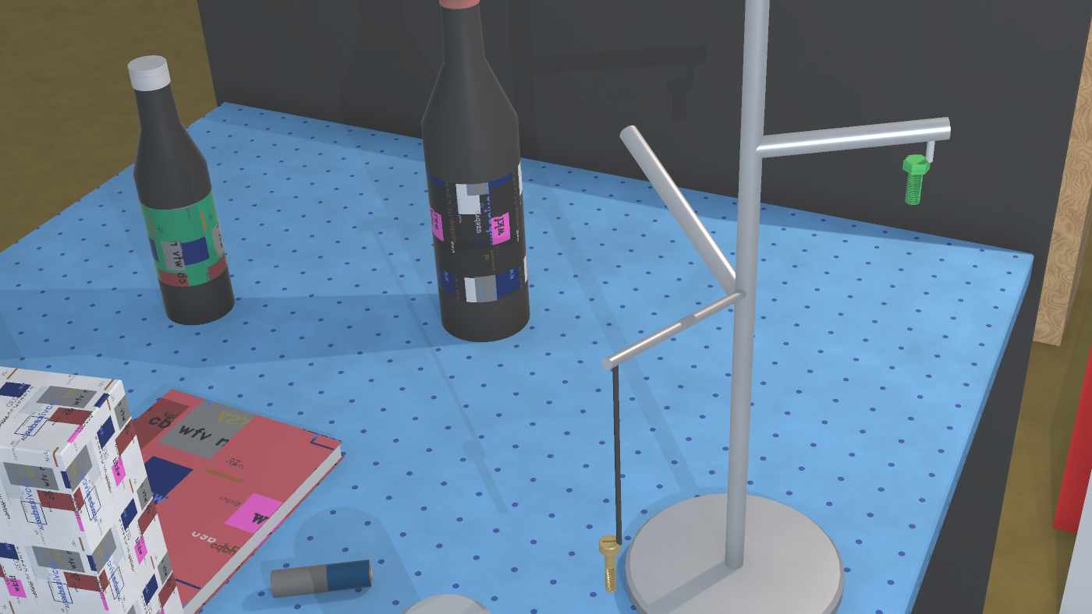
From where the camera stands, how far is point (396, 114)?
58.16 inches

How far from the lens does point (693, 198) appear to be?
4.421 ft

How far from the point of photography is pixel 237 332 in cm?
119.0

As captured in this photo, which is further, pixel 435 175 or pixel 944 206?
pixel 944 206

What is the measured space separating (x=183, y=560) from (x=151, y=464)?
11.3cm

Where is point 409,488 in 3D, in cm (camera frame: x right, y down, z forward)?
(-9.9, 13.2, 101.2)

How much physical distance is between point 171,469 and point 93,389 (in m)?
0.379

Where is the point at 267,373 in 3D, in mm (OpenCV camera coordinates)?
(-227, 55, 1138)

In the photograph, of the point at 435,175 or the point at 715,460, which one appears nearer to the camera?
the point at 715,460

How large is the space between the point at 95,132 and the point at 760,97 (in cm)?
303.8

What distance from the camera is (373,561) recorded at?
0.951m

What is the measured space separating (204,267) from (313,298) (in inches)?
4.00

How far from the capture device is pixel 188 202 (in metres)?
1.141

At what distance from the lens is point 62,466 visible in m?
0.618

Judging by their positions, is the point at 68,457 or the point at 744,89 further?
the point at 744,89

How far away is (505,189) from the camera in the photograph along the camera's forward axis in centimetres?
109.2

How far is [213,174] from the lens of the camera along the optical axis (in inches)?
56.45
